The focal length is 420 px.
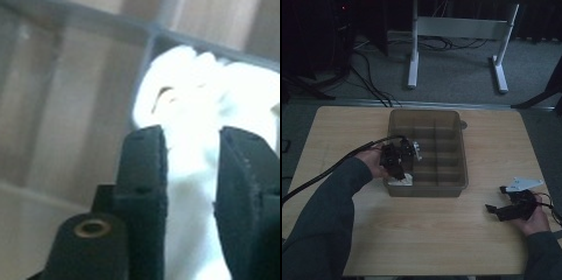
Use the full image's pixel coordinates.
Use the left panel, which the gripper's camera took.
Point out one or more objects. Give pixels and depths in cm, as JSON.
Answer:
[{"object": "white crumpled cloth", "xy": [203, 123], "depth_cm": 11.4}]

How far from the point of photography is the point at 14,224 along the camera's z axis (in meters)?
0.152

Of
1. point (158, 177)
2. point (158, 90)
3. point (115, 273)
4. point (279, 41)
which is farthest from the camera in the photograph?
point (279, 41)

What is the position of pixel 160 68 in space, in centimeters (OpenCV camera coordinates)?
(0.6, -1.9, 11.3)

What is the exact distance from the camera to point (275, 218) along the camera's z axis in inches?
3.01

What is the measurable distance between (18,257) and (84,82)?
0.073 meters

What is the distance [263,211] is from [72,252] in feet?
0.114

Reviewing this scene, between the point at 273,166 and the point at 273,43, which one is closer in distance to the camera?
the point at 273,166

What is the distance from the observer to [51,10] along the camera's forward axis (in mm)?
151

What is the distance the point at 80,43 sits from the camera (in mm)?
168

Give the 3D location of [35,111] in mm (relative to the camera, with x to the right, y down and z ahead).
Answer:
(-42, -11, 173)

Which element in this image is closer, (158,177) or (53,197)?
(158,177)

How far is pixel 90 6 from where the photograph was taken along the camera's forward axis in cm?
16.6

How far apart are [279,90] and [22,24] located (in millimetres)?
107

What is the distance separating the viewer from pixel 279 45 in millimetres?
160

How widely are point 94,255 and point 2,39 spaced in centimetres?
12.2

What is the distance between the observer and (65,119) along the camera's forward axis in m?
0.172

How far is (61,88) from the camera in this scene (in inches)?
6.73
